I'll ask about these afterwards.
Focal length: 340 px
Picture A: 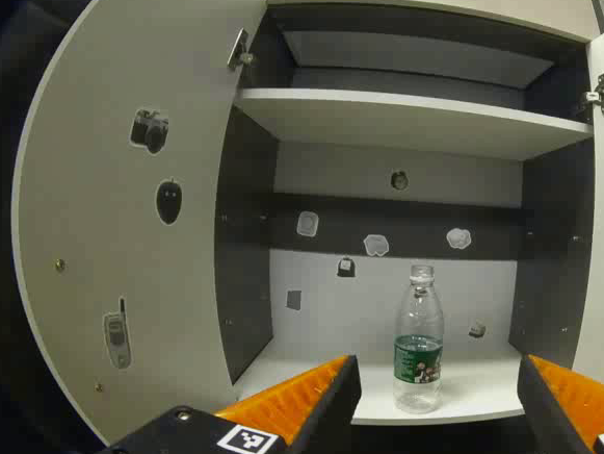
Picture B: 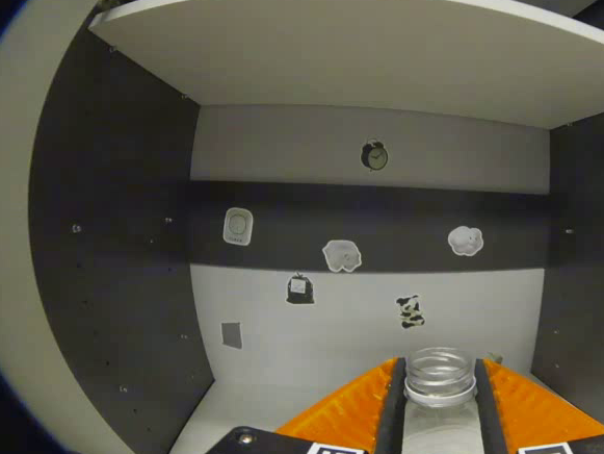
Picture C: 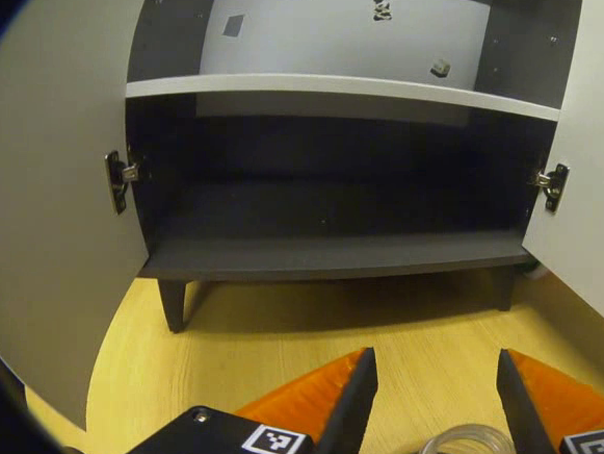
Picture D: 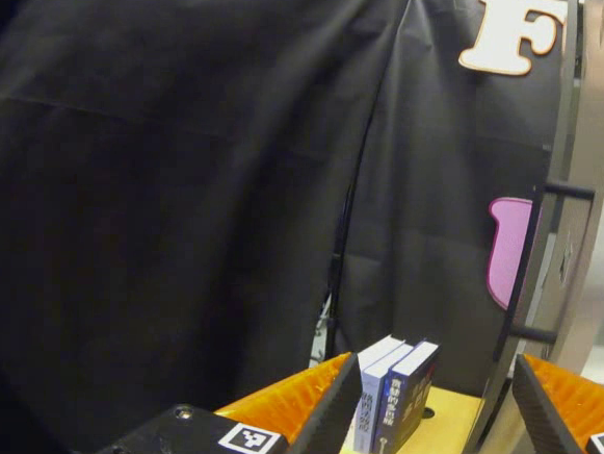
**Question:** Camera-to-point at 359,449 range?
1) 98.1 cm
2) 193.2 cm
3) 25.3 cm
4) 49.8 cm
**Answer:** 4

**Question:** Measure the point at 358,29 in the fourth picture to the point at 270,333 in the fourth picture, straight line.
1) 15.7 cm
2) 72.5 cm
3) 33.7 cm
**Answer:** 2

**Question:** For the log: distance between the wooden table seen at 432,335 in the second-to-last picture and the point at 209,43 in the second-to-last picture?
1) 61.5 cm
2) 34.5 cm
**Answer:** 1

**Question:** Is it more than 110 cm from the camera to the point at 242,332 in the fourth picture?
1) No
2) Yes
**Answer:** 1

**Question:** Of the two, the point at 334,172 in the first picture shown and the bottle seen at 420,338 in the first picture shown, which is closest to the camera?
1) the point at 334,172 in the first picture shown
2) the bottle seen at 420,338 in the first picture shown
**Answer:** 2

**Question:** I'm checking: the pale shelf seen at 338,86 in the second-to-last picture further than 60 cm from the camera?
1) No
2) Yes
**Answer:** 1

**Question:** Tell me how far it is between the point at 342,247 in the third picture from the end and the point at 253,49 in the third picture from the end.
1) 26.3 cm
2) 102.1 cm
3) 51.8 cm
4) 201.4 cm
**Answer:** 1

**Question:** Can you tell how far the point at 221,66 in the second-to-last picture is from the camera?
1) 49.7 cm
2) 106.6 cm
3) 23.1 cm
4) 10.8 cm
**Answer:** 1

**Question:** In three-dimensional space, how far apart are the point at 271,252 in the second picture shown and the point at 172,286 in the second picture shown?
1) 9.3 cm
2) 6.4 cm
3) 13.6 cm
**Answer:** 3

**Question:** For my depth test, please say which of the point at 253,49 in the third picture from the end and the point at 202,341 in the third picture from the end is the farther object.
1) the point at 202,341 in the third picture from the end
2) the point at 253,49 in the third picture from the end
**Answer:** 1

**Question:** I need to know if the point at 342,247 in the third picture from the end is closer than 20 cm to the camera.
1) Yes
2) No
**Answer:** 2

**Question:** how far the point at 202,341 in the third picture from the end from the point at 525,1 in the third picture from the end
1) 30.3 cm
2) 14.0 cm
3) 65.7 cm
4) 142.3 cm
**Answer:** 3

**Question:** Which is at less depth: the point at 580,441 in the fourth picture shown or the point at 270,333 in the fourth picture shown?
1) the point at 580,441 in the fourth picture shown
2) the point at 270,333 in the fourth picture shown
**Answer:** 1

